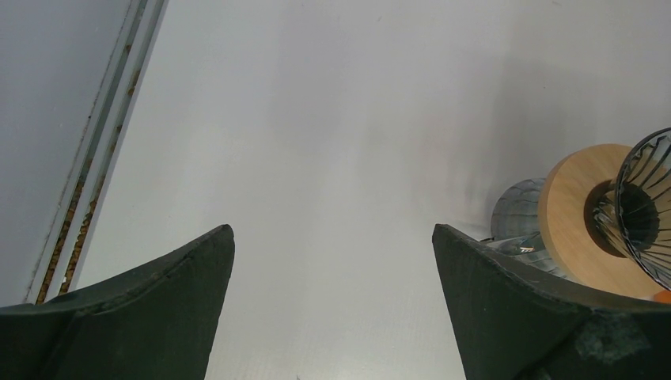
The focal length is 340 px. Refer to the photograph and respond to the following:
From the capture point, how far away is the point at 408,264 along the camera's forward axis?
0.353 meters

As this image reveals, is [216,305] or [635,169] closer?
[216,305]

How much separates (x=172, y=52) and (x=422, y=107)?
0.285m

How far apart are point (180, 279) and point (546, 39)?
1.557 feet

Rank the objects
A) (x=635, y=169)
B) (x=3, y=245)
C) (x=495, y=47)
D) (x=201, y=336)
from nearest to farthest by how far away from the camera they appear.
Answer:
(x=201, y=336)
(x=635, y=169)
(x=3, y=245)
(x=495, y=47)

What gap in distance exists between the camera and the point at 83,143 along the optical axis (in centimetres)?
38.8

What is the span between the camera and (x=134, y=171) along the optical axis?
0.351 metres

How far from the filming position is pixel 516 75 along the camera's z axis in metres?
0.395

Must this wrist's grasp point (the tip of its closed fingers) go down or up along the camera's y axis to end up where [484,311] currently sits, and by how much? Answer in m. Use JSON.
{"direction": "down", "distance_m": 0.017}

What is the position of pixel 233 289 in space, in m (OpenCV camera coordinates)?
(-0.104, 0.098, 0.339)

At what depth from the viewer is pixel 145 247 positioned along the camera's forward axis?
0.340 metres

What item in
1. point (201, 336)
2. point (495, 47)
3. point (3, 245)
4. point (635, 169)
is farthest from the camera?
point (495, 47)

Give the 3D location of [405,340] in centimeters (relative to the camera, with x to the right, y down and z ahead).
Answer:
(6.9, 15.1, 34.1)

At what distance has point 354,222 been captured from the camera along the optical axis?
0.356 meters

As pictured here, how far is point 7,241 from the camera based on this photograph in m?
0.331

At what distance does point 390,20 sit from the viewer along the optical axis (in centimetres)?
39.6

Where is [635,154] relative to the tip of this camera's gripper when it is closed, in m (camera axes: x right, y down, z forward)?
(0.188, -0.041, 0.061)

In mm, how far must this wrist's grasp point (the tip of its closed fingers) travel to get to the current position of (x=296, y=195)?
212

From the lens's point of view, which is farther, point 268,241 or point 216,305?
point 268,241

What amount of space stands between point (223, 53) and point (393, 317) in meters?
0.338

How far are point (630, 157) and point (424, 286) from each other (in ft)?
0.676

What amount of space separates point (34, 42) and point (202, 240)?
0.341 m

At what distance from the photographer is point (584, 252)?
0.255m

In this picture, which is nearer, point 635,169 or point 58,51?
point 635,169

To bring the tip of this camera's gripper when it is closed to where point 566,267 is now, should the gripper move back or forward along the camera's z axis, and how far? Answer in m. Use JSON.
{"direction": "forward", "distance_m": 0.106}

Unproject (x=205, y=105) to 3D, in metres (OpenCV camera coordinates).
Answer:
(-0.143, -0.093, 0.366)

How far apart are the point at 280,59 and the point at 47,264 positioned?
0.333 meters
